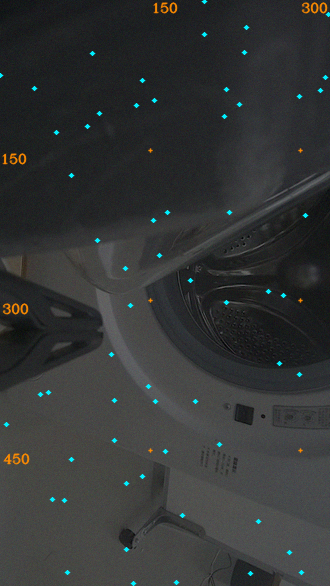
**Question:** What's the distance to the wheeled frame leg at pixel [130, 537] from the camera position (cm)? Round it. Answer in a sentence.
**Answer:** The wheeled frame leg at pixel [130, 537] sits 105 cm from the camera.

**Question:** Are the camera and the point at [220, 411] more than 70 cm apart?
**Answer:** Nope

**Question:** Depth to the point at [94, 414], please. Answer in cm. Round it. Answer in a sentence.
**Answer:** The range from the camera to the point at [94, 414] is 51 cm.

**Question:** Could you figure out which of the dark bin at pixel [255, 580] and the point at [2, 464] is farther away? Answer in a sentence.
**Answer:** Comparing the point at [2, 464] and the dark bin at pixel [255, 580], the more distant object is the dark bin at pixel [255, 580].

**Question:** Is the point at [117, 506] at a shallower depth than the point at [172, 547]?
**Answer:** Yep

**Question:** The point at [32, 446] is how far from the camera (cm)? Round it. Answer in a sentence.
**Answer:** The camera sees the point at [32, 446] at a depth of 72 cm.

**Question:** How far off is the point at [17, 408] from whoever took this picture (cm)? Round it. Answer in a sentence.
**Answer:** The estimated depth of the point at [17, 408] from the camera is 67 cm.

